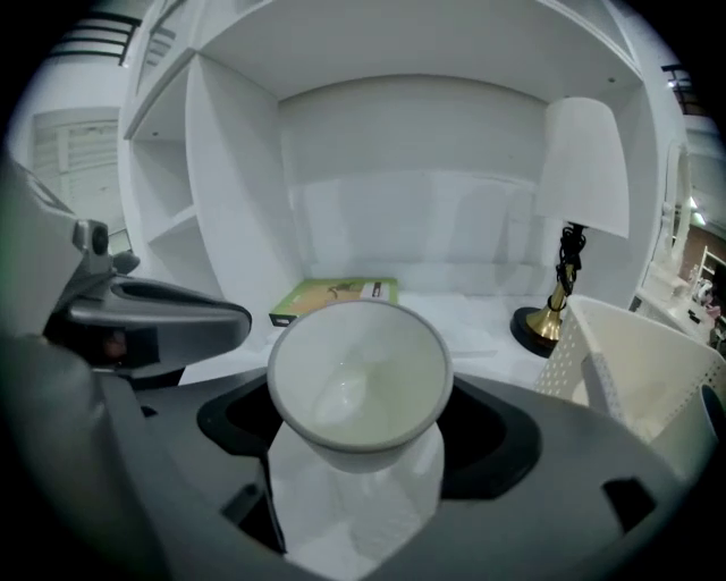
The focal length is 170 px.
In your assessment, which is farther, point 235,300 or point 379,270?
point 379,270

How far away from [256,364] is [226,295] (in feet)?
0.41

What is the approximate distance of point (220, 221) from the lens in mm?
198

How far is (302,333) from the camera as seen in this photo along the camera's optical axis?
10.2 centimetres

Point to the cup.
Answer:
(356, 381)

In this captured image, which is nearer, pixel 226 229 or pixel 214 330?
pixel 214 330

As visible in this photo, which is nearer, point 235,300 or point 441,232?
point 235,300

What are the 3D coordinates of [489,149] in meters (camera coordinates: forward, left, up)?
(0.259, -0.273, 0.301)

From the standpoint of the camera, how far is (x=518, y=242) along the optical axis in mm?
334

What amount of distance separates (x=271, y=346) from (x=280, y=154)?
0.41 meters

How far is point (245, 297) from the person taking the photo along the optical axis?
0.25 metres

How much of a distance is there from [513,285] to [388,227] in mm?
355

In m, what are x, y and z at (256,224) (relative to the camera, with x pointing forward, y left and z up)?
(0.271, 0.193, 0.116)

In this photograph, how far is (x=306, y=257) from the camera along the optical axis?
0.44 metres

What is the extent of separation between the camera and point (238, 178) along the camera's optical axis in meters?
0.21

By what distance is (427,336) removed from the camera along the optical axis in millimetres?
97

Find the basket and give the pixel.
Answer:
(635, 364)

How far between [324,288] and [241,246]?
19.4cm

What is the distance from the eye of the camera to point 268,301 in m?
0.31
